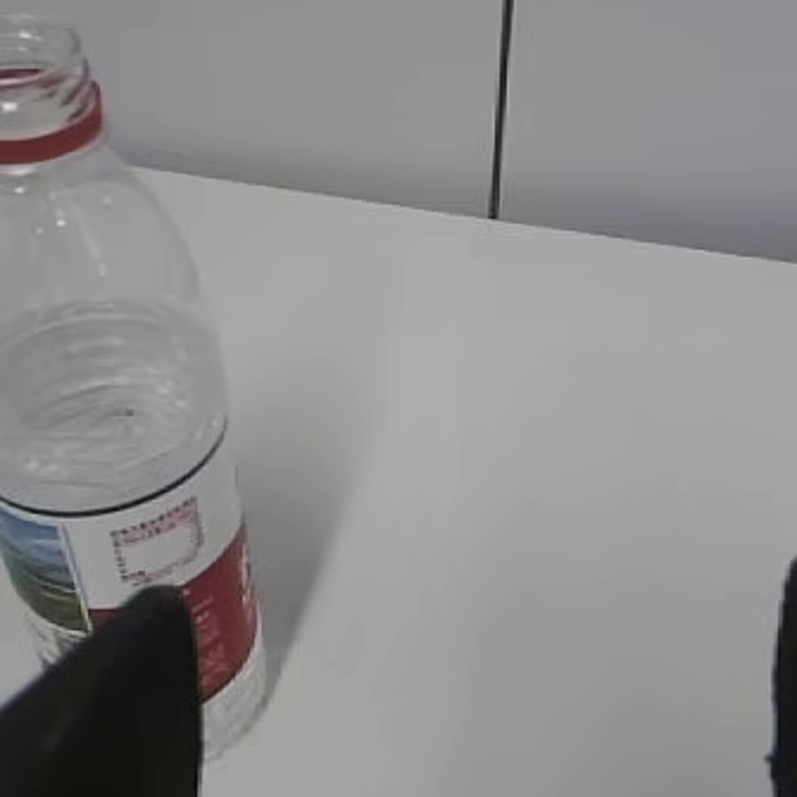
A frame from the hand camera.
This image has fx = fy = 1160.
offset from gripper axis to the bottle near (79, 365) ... 9 centimetres left / 3 centimetres down
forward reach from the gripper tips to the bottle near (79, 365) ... 14 centimetres
